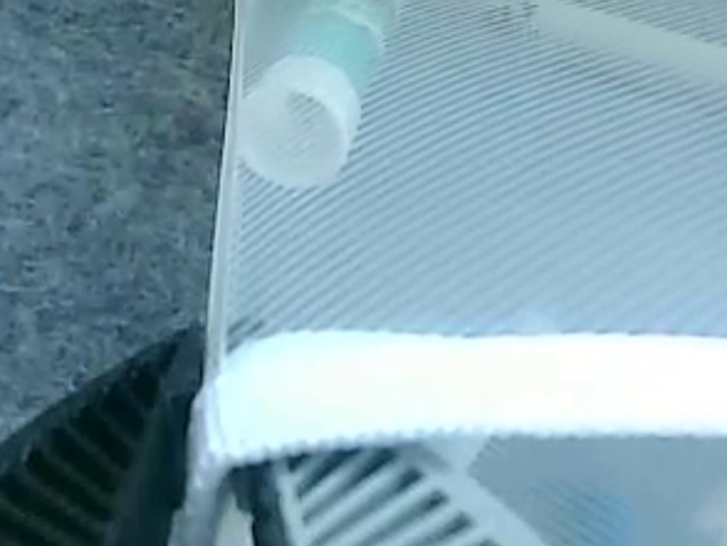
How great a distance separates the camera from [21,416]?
27.7 centimetres

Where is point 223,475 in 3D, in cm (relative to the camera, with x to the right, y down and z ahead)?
(-1.4, 2.1, 11.5)

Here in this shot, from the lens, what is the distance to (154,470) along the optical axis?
11.5cm

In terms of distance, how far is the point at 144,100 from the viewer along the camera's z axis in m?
0.282

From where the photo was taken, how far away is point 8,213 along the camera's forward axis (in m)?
0.277

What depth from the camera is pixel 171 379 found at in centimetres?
12.7

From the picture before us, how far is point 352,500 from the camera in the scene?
0.346 feet

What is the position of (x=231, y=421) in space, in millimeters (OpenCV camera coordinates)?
(-14, 15, 114)

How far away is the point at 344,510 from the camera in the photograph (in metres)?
0.104

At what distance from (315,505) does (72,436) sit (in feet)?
0.088

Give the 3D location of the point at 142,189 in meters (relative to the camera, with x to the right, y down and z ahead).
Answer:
(-0.057, -0.021, 0.281)

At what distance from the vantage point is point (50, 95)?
0.279 meters

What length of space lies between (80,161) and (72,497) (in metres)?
0.187

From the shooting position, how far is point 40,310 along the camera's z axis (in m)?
0.278
